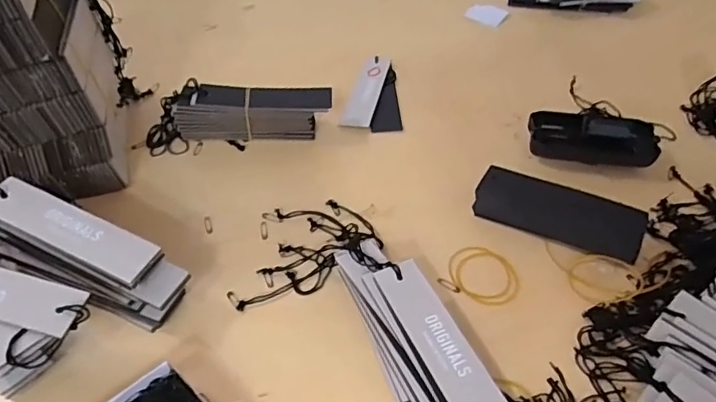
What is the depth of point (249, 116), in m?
0.495
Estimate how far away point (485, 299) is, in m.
0.411
